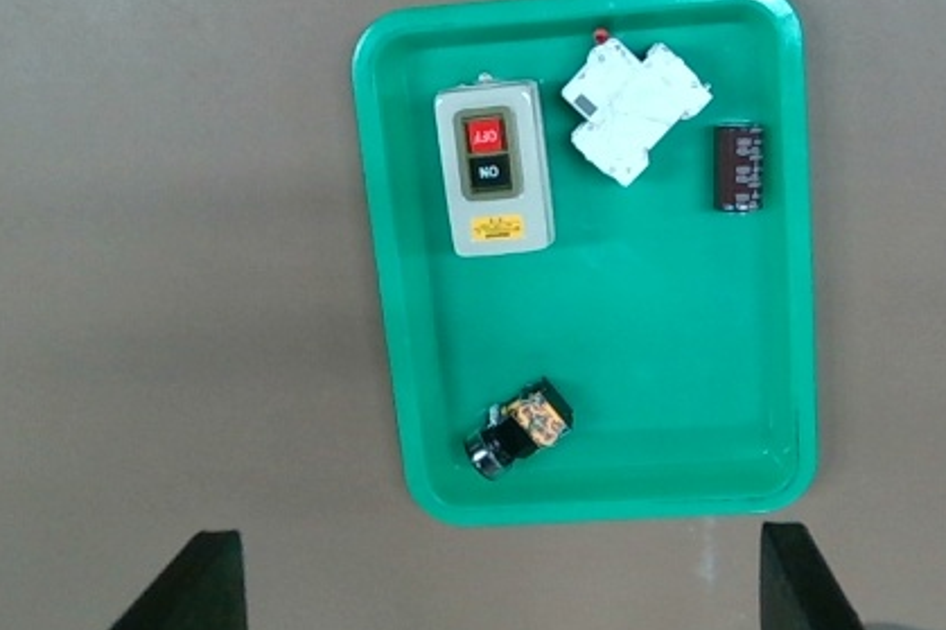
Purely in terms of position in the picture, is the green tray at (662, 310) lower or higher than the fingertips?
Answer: higher
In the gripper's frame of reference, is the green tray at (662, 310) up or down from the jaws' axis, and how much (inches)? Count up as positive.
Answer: -1.4
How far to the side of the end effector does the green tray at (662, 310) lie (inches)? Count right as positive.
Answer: +2.9
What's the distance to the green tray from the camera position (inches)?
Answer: 22.2
